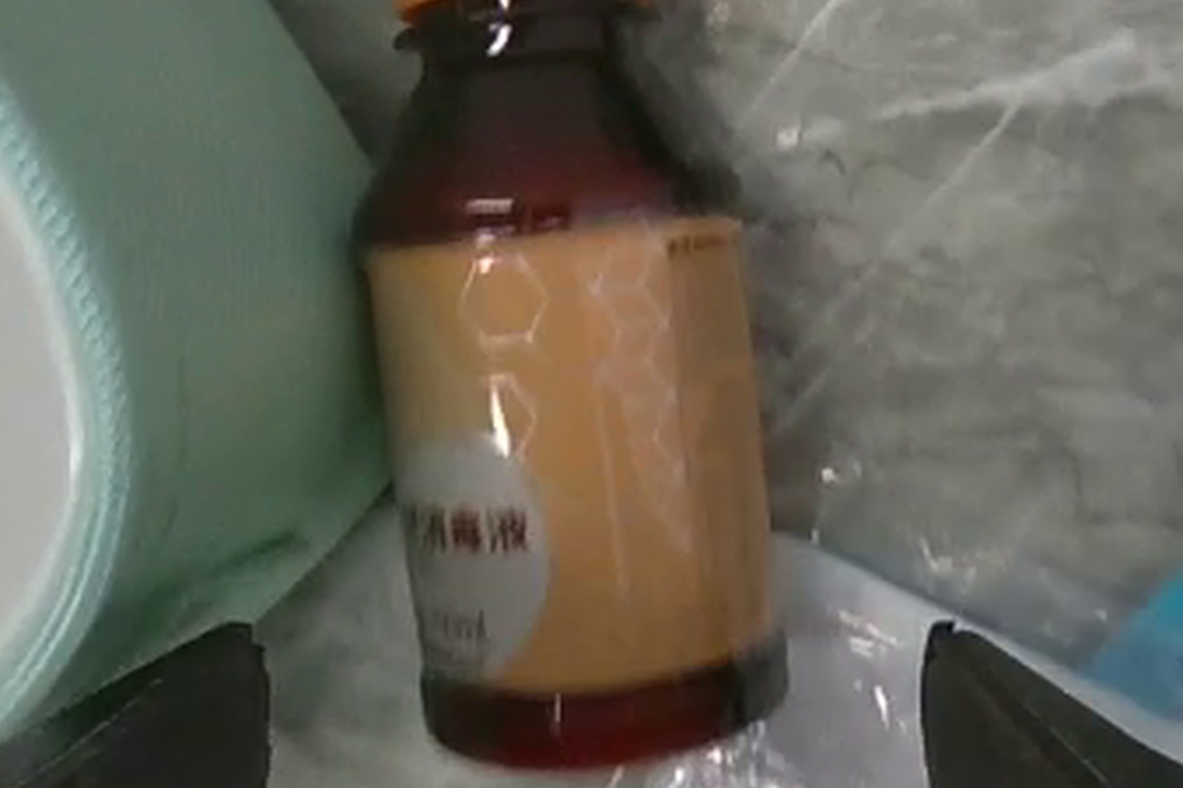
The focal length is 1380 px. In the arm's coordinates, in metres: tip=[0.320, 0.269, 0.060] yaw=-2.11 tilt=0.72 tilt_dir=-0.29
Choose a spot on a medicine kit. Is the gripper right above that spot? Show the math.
Medicine kit: pixel (215, 183)
Where the gripper would land: (595, 660)
Gap right in the picture ≈ -0.033 m
Gap up in the picture ≈ 0.050 m
Picture right, in the arm's axes = (cos(yaw), sin(yaw)) = (cos(-2.11), sin(-2.11)) = (-0.513, -0.858)
Picture up, in the arm's axes = (-sin(yaw), cos(yaw)) = (0.858, -0.513)
Move = gap right × picture right + gap up × picture up = -0.033 × (-0.513, -0.858) + 0.050 × (0.858, -0.513) = (0.060, 0.003) m
Target = tip + move = (0.320, 0.269) + (0.060, 0.003) = (0.380, 0.272) m
Length of the move = √(0.060² + 0.003²) = 0.060 m
Lined up (within 0.02 m)? 0.060 ≥ 0.02, so no
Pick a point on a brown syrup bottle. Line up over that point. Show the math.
Brown syrup bottle: pixel (565, 358)
Where the gripper would land: (595, 660)
Gap right in the picture ≈ -0.003 m
Gap up in the picture ≈ 0.033 m
Picture right, in the arm's axes = (cos(yaw), sin(yaw)) = (cos(-2.11), sin(-2.11)) = (-0.513, -0.858)
Picture up, in the arm's axes = (-sin(yaw), cos(yaw)) = (0.858, -0.513)
Move = gap right × picture right + gap up × picture up = -0.003 × (-0.513, -0.858) + 0.033 × (0.858, -0.513) = (0.030, -0.014) m
Target = tip + move = (0.320, 0.269) + (0.030, -0.014) = (0.350, 0.255) m
Length of the move = √(0.030² + (-0.014)²) = 0.033 m
Lined up before the move (within 0.02 m)? 0.033 ≥ 0.02, so no
